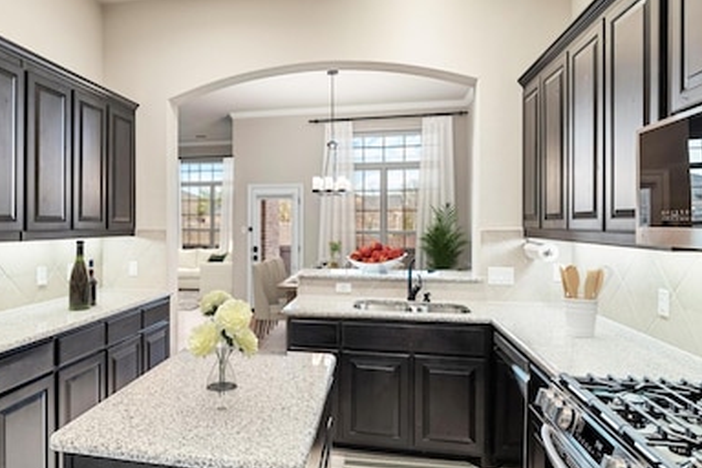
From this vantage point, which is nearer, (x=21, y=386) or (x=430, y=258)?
(x=21, y=386)

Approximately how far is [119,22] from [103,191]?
1582 mm

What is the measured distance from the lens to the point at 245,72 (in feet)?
12.6

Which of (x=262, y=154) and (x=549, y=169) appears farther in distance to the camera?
(x=262, y=154)

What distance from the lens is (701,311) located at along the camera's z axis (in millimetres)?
2326

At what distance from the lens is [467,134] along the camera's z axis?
7785 mm

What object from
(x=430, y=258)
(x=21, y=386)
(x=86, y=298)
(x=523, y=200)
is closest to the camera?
(x=21, y=386)

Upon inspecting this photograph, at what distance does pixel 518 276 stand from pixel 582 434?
7.00ft

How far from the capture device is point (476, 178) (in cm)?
382

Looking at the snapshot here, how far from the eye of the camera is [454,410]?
318cm

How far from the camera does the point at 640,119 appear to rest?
213 centimetres

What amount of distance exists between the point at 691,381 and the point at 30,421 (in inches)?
113

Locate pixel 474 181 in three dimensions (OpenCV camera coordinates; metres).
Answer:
(0.88, -0.40, 3.86)

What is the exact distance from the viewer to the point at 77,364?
8.75ft

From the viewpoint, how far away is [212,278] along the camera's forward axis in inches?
320

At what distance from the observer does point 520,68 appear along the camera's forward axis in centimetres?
367

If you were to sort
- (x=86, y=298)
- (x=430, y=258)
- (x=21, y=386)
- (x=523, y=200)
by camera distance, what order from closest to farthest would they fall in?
(x=21, y=386)
(x=86, y=298)
(x=523, y=200)
(x=430, y=258)

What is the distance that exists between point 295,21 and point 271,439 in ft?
10.8

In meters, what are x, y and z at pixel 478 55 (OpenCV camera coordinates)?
(0.88, -1.29, 3.69)

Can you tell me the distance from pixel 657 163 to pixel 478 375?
68.2 inches

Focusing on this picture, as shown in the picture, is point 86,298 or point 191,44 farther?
point 191,44

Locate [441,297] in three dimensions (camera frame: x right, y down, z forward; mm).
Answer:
(619, 451, 3769)

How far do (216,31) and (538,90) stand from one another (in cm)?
241
